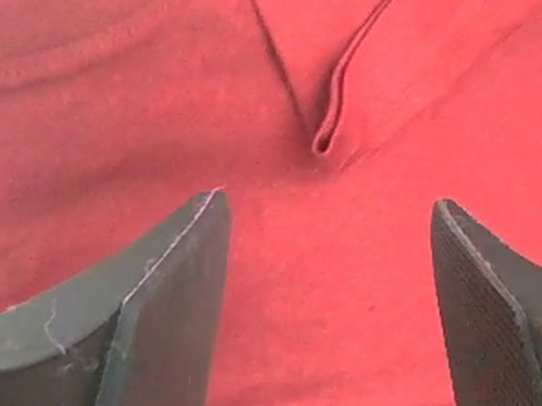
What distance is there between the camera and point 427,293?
243 millimetres

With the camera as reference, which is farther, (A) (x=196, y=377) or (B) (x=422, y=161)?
(B) (x=422, y=161)

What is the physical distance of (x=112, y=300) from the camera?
9.2cm

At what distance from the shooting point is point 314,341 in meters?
0.244

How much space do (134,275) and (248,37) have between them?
12.3cm

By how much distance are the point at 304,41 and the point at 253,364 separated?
10.7 cm

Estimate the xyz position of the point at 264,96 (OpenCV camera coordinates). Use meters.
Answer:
(-0.002, -0.032, 0.215)

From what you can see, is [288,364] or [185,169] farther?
[288,364]

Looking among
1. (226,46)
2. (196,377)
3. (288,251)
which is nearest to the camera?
(196,377)

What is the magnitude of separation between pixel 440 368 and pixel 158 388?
0.573 ft

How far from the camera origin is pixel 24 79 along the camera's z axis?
20.5 centimetres

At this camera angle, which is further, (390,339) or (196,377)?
(390,339)

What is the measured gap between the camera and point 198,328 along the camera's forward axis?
0.410 feet

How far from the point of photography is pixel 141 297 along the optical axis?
9.4 cm

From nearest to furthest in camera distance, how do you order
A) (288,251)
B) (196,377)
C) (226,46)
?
(196,377) → (226,46) → (288,251)

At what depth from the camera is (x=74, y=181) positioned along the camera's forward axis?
217mm

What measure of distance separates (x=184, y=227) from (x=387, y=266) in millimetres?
127

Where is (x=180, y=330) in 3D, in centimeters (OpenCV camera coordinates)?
(-1.3, 1.8, 11.0)

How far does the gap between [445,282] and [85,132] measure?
0.413 ft

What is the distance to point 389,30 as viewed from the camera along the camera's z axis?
0.209 m

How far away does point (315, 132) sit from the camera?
217 mm

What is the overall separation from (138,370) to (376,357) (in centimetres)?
17.1

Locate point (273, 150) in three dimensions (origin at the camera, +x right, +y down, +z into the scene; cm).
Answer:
(0.1, -1.6, 22.0)
